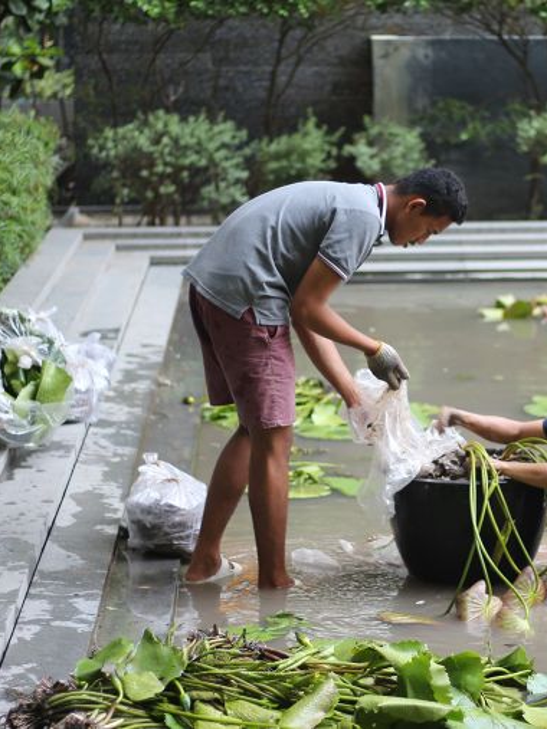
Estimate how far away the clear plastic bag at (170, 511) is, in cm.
541.8
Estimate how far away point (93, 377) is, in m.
6.707
